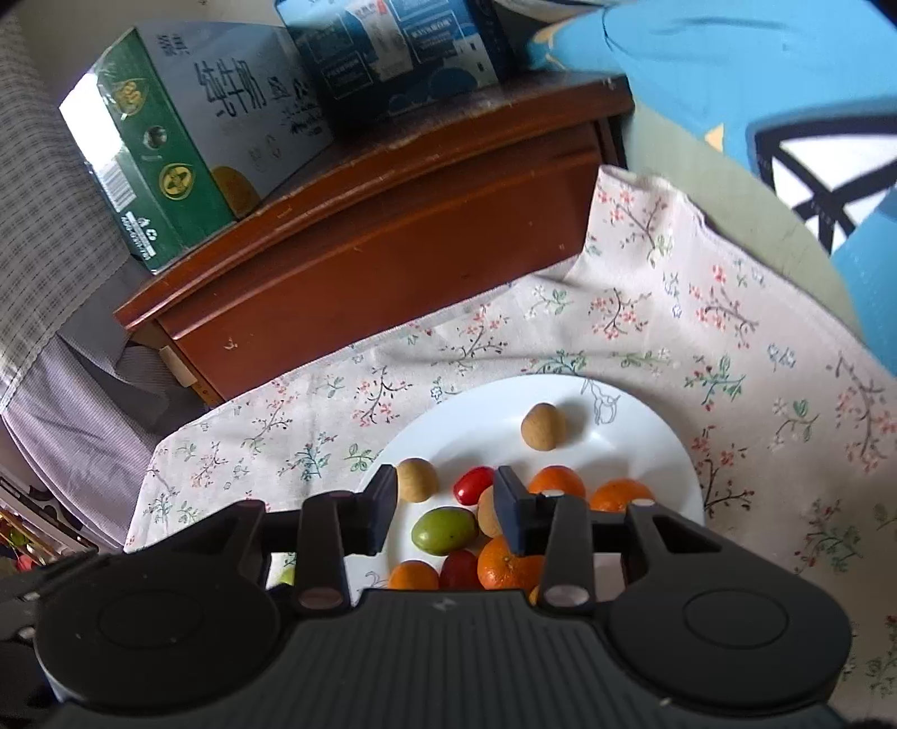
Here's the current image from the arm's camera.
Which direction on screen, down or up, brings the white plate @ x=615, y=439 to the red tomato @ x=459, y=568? Down.
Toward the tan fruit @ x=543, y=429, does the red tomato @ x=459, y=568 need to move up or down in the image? Up.
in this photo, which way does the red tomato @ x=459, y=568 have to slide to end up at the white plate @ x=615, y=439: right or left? Right.
